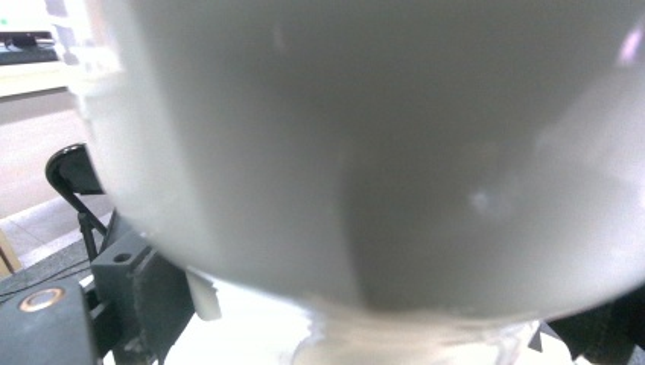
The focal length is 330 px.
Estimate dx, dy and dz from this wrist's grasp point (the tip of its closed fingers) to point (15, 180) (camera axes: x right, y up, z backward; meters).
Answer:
(-1.157, 0.017, -1.113)

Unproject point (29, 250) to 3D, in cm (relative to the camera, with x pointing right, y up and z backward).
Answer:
(-125.6, -28.9, -140.4)

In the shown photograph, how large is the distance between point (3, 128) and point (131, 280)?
1.54 metres

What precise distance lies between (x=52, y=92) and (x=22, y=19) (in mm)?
387

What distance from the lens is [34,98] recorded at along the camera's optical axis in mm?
1203

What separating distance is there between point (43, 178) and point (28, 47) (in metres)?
0.56

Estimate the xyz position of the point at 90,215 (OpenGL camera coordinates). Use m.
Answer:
(-0.616, -0.086, -0.869)

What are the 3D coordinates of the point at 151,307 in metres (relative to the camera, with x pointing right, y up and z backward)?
(-0.038, -0.027, -0.072)

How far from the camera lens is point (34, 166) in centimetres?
126.9

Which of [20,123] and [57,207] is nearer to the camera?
[20,123]

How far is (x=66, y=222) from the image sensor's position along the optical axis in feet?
5.12

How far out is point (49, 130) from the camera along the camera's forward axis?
127.8cm

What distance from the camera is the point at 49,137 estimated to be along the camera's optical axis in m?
1.29

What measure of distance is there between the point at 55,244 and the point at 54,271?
0.585 feet

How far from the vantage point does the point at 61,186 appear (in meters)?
0.74

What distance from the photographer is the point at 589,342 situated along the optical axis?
0.07 m

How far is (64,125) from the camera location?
1.32 metres

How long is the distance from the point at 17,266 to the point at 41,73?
774mm

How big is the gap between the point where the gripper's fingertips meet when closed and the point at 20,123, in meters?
1.56

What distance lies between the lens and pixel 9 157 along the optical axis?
1.19 m

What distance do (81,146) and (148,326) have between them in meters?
0.77
